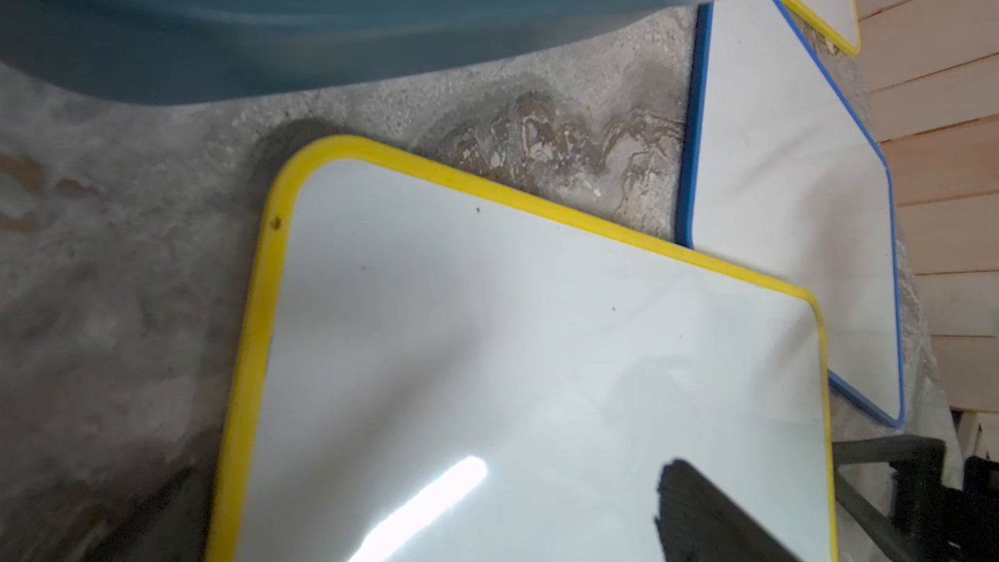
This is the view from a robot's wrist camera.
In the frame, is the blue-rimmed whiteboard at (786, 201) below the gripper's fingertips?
Nope.
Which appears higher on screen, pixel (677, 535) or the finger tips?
The finger tips.
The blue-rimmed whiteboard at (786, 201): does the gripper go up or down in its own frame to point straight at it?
Down.
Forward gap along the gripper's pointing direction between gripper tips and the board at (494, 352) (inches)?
About 1.9 inches.
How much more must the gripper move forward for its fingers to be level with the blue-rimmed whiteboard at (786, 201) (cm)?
About 18.8 centimeters.
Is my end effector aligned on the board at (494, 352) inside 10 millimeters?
Nope.
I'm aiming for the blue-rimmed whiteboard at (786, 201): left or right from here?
Right.
